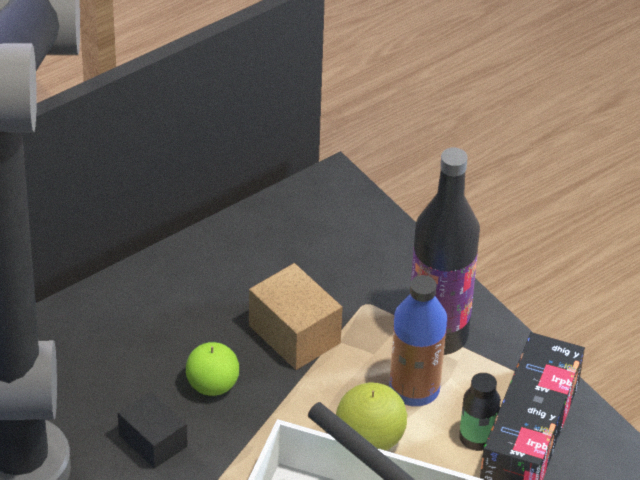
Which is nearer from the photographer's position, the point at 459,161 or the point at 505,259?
the point at 459,161

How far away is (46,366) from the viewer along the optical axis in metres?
2.524

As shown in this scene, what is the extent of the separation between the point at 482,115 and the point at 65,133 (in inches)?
64.51

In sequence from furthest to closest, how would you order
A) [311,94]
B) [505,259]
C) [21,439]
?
[505,259] → [311,94] → [21,439]

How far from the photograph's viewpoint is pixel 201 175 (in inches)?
118.57

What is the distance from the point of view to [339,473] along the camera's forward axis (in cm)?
266.5

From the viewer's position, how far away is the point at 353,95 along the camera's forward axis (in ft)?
14.242

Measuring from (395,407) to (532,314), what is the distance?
1328 mm

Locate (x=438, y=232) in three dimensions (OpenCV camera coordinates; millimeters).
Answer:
(138, -9, 2678)

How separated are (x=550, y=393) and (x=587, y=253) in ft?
4.593

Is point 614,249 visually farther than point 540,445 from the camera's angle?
Yes

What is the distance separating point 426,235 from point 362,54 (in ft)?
5.808

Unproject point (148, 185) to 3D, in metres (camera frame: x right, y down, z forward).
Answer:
(-0.220, -0.070, 2.956)

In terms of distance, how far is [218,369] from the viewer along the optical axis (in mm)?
2724

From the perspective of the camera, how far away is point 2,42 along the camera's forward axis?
2350 mm

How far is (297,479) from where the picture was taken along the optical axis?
267.5 centimetres

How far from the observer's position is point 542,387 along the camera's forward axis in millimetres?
2699
